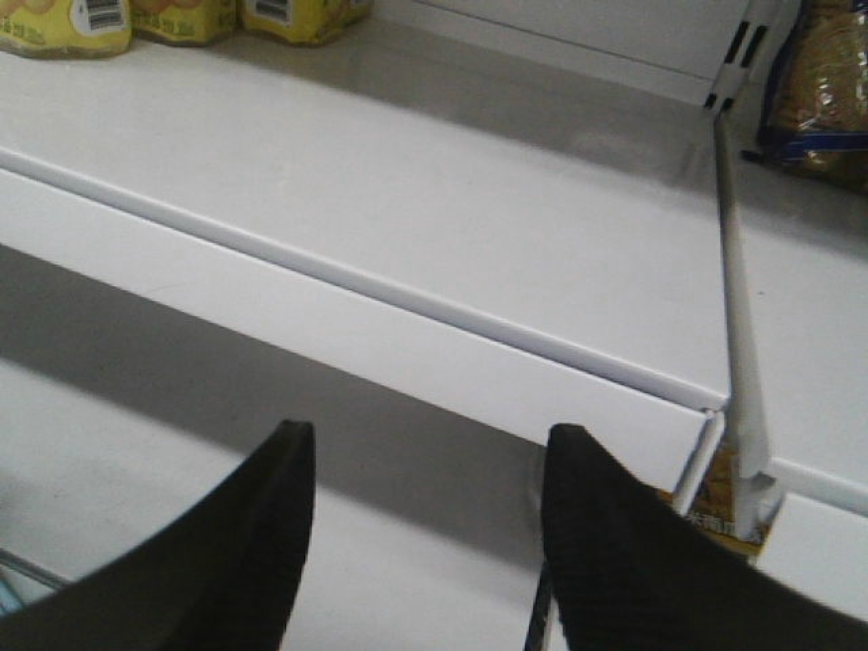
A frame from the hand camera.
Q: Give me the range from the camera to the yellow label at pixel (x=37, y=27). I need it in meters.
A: Roughly 0.32 m from the viewpoint.
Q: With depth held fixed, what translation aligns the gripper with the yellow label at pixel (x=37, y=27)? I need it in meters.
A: Jog 0.19 m to the left and 0.08 m up.
